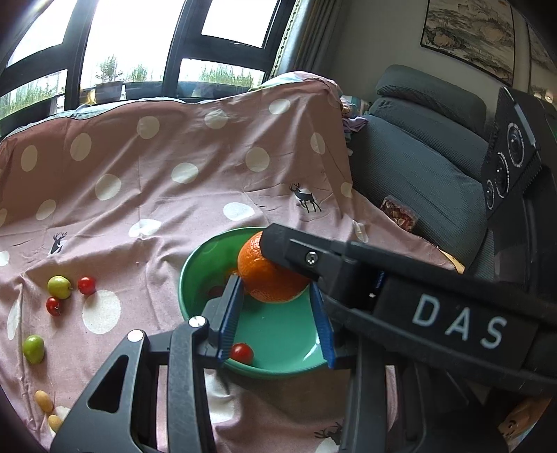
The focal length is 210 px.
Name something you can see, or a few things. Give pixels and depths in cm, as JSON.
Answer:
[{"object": "green bowl", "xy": [188, 275], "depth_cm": 21.9}, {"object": "cherry tomato", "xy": [241, 353], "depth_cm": 20.0}, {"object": "pink dotted cloth", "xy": [157, 195], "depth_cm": 40.8}, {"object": "grey sofa", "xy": [418, 181], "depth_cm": 58.6}, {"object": "large orange", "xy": [268, 279], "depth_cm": 10.6}]

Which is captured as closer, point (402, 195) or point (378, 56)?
point (402, 195)

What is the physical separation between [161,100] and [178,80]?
69.6 centimetres

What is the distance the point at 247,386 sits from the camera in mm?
170

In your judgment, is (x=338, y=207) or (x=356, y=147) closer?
(x=338, y=207)

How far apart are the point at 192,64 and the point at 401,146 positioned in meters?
1.149

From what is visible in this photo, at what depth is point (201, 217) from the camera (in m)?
0.401

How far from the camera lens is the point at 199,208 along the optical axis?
1.387ft

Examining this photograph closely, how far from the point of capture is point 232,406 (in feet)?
0.467

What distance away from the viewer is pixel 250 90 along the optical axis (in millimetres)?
638

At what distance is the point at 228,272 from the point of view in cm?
29.3

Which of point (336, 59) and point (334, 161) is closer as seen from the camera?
point (334, 161)

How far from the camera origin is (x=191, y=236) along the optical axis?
13.88 inches

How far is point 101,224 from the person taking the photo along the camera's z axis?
0.294 meters

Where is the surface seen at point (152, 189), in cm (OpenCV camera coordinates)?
(-28.3, -8.7, 41.2)

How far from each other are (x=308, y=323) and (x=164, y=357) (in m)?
0.237

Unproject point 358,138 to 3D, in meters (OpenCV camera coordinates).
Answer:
(0.307, -0.348, 0.735)

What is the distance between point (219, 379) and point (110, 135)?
1.873 ft
